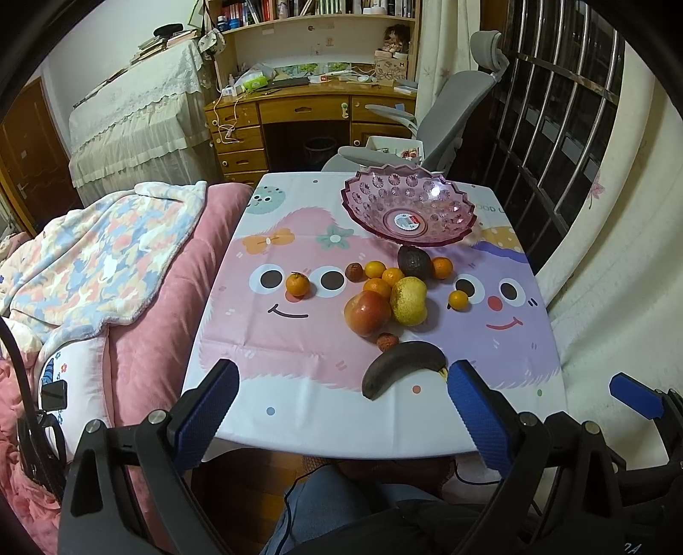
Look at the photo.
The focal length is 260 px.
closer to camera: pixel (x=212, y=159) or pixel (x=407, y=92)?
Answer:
pixel (x=407, y=92)
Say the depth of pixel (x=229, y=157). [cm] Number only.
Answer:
137.5
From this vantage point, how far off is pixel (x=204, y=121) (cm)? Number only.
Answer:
121.3
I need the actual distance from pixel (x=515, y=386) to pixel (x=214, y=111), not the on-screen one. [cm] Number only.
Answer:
169.8
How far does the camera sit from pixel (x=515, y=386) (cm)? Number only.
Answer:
33.9
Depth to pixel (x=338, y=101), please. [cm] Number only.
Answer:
108.7
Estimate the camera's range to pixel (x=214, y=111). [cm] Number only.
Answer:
109.7
